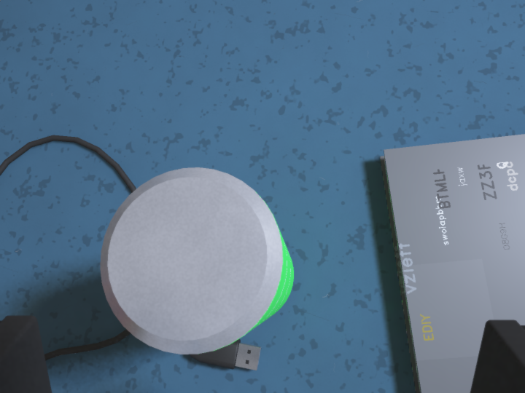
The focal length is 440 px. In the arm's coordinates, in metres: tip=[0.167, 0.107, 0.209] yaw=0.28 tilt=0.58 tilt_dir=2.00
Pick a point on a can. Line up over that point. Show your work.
Can: pixel (194, 261)
Spot straight below the gripper: (289, 316)
Error right in the image ~ -0.021 m
Error up in the image ~ 0.021 m
Image right, in the arm's axes = (cos(yaw), sin(yaw)) = (cos(0.28), sin(0.28)) = (0.961, 0.276)
Image up, in the arm's axes = (-sin(yaw), cos(yaw)) = (-0.276, 0.961)
Move = error right * image right + error up * image up = -0.021 * (0.961, 0.276) + 0.021 * (-0.276, 0.961) = (-0.026, 0.014) m
Goal = tip + move = (0.167, 0.107) + (-0.026, 0.014) = (0.141, 0.121) m
Length of the move = sqrt((-0.026)**2 + 0.014**2) = 0.030 m
Lined up before the move (within 0.02 m)? 0.030 >= 0.02, so no
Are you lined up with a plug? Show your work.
Plug: pixel (232, 356)
Spot straight below the gripper: (289, 316)
Error right in the image ~ -0.030 m
Error up in the image ~ -0.021 m
Image right, in the arm's axes = (cos(yaw), sin(yaw)) = (cos(0.28), sin(0.28)) = (0.961, 0.276)
Image up, in the arm's axes = (-sin(yaw), cos(yaw)) = (-0.276, 0.961)
Move = error right * image right + error up * image up = -0.030 * (0.961, 0.276) + (-0.021) * (-0.276, 0.961) = (-0.023, -0.028) m
Goal = tip + move = (0.167, 0.107) + (-0.023, -0.028) = (0.144, 0.079) m
Length of the move = sqrt((-0.023)**2 + (-0.028)**2) = 0.036 m
Lined up (within 0.02 m)? 0.036 >= 0.02, so no
